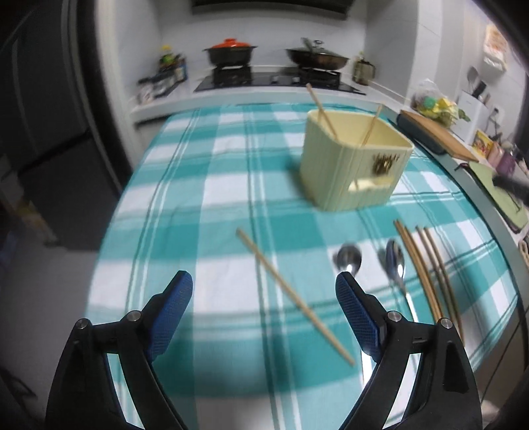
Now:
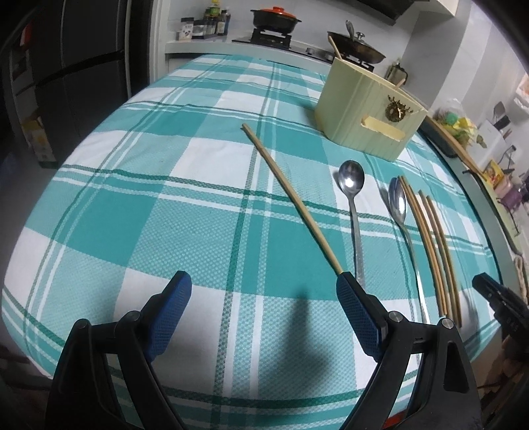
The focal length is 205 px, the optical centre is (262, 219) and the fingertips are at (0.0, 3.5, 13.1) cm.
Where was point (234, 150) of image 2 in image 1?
[239, 268]
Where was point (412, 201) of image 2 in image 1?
[409, 247]
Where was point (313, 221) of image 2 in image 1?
[321, 322]
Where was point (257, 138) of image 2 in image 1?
[255, 244]
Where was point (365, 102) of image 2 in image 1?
[350, 169]
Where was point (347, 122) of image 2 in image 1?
[337, 191]
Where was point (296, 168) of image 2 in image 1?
[297, 269]
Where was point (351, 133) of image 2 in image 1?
[342, 199]
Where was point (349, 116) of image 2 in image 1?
[337, 186]
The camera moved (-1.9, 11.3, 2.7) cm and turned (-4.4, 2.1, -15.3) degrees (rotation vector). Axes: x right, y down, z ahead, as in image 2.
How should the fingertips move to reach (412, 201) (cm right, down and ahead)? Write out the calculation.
In image 1: (409, 247)
Lens distortion: too large to triangulate
Estimated depth ≈ 25.2 cm
Right of the camera ≈ 23.1 cm
Down from the camera ≈ -2.7 cm
From the fingertips = (right, down, depth) - fingertips = (23.1, -2.7, 25.2) - (0.0, 3.5, 13.1) = (23.1, -6.2, 12.1) cm
Would closing now pinch that exact spot? no
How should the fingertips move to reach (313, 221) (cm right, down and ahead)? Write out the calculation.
In image 1: (321, 322)
Lens distortion: too large to triangulate
Estimated depth ≈ 18.5 cm
Right of the camera = (x - centre x) · depth / focal length = (313 - 262) · 18.5 / 205 = 4.6 cm
Down from the camera = (y - centre y) · depth / focal length = (221 - 219) · 18.5 / 205 = 0.2 cm
From the fingertips = (right, down, depth) - fingertips = (4.6, 0.2, 18.5) - (0.0, 3.5, 13.1) = (4.6, -3.3, 5.4) cm
Would closing now pinch that exact spot? no
